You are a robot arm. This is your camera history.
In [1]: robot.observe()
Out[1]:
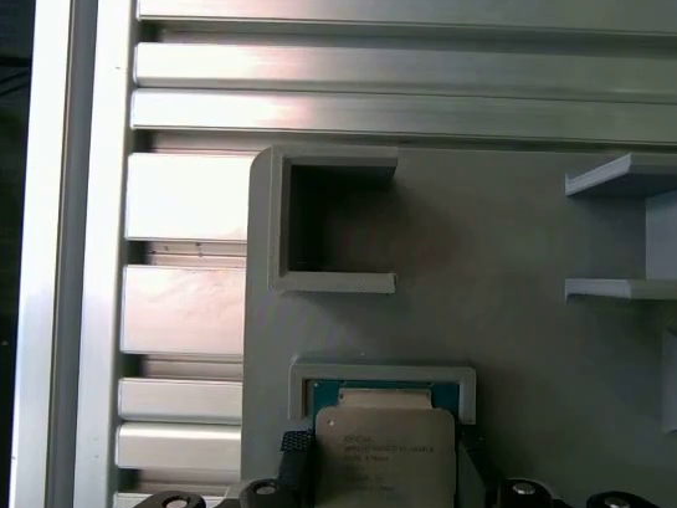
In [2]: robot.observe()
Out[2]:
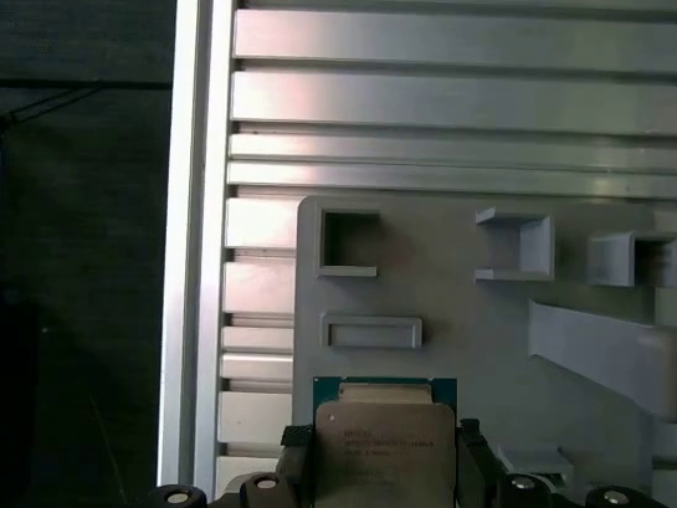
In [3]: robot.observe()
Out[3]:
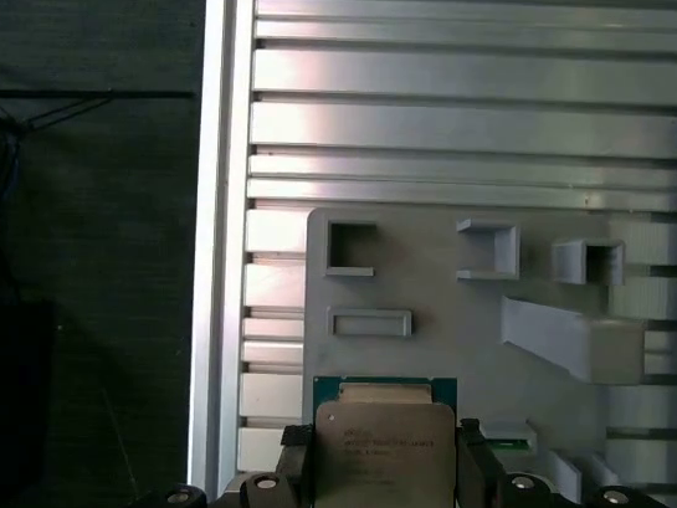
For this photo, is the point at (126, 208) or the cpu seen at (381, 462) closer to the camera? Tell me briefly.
The nearer one is the cpu seen at (381, 462).
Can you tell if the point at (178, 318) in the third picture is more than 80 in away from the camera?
No.
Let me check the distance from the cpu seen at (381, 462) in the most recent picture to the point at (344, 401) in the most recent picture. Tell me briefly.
I get 0.8 in.
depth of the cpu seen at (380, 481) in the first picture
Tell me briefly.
Around 5.6 in.
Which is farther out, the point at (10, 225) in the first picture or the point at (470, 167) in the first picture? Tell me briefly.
The point at (10, 225) in the first picture is further away.
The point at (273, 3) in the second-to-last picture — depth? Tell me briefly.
About 12.3 in.
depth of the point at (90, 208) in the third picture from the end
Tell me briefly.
The depth is 7.0 in.
